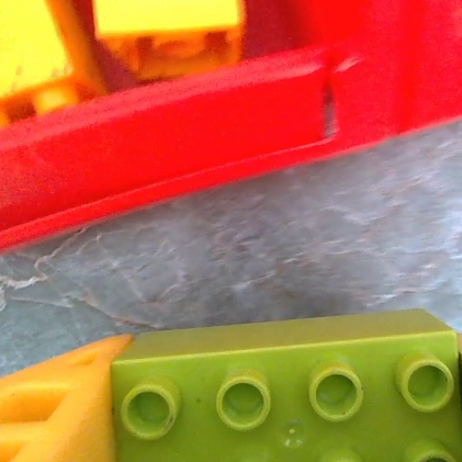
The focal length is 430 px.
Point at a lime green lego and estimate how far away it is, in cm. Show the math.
Location: (344, 387)
Endpoints: (112, 386), (458, 386)
Size in the image = 458 - 112 = 346 px
Real size ≈ 6.1 cm
Depth = focal length * real size / size in the image = 430 * 6.1 / 346 = 7.6 cm
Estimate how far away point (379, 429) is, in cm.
7.6
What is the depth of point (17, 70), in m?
0.09
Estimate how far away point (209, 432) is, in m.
0.08
